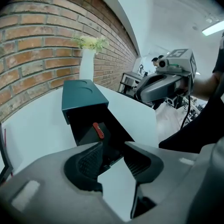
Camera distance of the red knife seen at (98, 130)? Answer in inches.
8.1 in
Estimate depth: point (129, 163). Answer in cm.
7.6 cm
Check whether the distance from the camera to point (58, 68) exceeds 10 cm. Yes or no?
yes
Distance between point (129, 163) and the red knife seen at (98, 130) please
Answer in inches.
5.8 in
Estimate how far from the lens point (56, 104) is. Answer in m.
0.252 m
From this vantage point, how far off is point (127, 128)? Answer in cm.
25.4 cm
